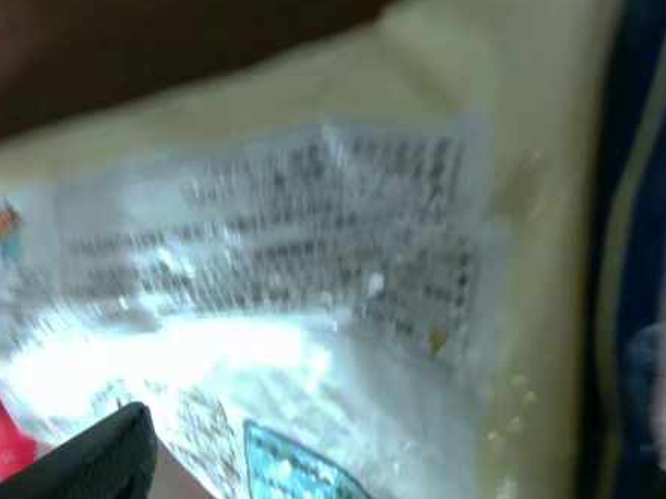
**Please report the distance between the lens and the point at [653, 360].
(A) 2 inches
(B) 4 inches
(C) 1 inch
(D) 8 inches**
(B) 4 inches

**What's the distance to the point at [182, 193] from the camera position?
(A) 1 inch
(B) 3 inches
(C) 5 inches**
(C) 5 inches

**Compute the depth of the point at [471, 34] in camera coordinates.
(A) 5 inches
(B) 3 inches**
(B) 3 inches

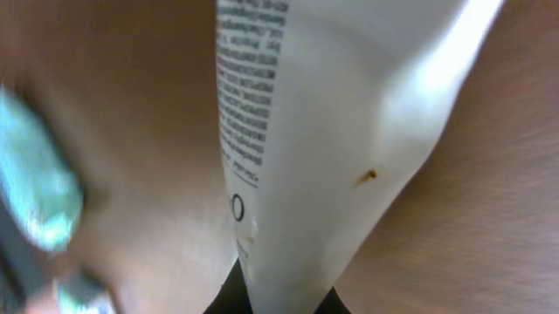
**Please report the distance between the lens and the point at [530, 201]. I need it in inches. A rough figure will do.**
3 inches

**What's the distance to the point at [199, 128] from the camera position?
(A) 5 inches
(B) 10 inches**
(A) 5 inches

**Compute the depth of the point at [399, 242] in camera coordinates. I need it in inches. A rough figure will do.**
4 inches

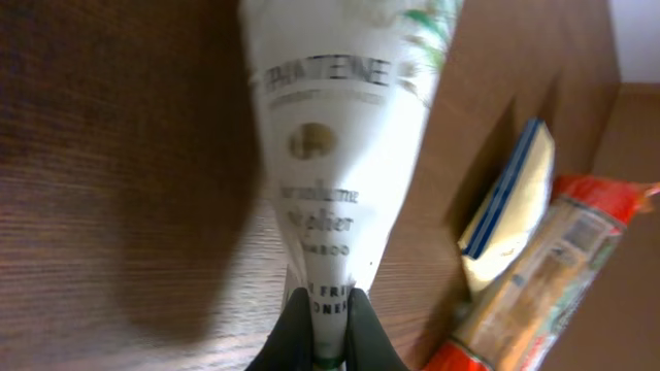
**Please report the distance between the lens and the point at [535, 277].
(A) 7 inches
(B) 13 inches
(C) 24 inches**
(B) 13 inches

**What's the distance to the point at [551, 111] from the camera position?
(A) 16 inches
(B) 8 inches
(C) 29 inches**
(A) 16 inches

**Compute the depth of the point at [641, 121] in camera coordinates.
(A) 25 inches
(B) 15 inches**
(A) 25 inches

